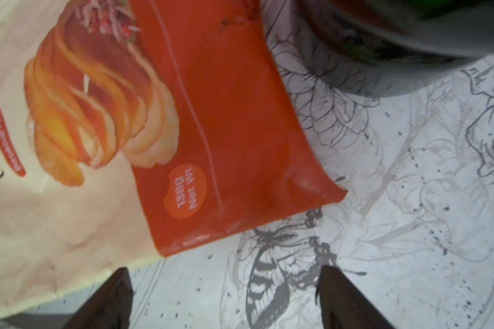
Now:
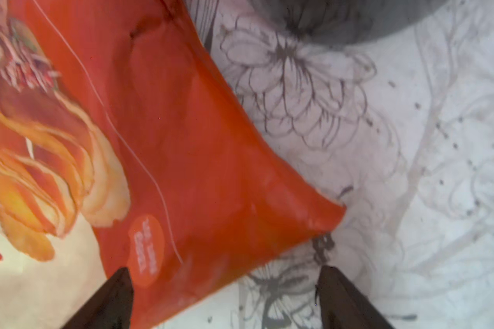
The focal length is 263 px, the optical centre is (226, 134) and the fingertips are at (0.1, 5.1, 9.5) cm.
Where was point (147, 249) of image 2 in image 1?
[187, 190]
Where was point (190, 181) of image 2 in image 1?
[238, 146]
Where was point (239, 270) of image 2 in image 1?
[261, 220]
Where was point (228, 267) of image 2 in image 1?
[254, 216]
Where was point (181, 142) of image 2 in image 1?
[238, 115]
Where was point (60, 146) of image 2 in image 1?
[117, 90]
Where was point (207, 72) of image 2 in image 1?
[273, 68]
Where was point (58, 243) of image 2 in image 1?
[89, 172]
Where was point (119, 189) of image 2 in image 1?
[168, 139]
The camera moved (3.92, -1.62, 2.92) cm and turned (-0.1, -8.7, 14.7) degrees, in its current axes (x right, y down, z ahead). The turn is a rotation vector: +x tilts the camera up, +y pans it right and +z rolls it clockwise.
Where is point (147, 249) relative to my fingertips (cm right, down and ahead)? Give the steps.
Same point in image 1: (187, 190)
Lens distortion: small
Without the rotation = (187, 190) rotated by (0.1, 8.7, -14.7) degrees = (242, 192)
Parallax in x = 242 − 147 = 95 px
Pixels from centre = 242 − 226 = 16 px
Depth = (focal length × move right − pixels from centre × move ahead) / parallax = (263 × 3.92 − 16 × 2.92) / 95 = (1030.96 − 46.72) / 95 = 984.24 / 95 = 10.4 cm
Right of the camera ≈ -3.1 cm
Down from the camera ≈ 4.2 cm
Offset = (right, down, depth) − fingertips = (-3.1, 4.2, 10.4) − (0.1, 5.1, 9.5) = (-3.2, -0.9, 0.9) cm
Between the fingers? maybe
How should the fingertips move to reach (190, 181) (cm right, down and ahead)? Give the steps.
Same point in image 1: (238, 146)
Lens distortion: small
Without the rotation = (238, 146) rotated by (0.1, 8.7, -14.7) degrees = (281, 137)
Parallax in x = 281 − 190 = 91 px
Pixels from centre = 281 − 226 = 55 px
Depth = (focal length × move right − pixels from centre × move ahead) / parallax = (263 × 3.92 − 55 × 2.92) / 91 = (1030.96 − 160.6) / 91 = 870.36 / 91 = 9.6 cm
Right of the camera = (x − centre x) × depth / focal length = (190 − 226) × 9.6 / 263 = -1.3 cm
Down from the camera = (y − centre y) × depth / focal length = (181 − 134) × 9.6 / 263 = 1.7 cm
Offset = (right, down, depth) − fingertips = (-1.3, 1.7, 9.6) − (0.1, 5.1, 9.5) = (-1.4, -3.4, 0.1) cm
Between the fingers? no
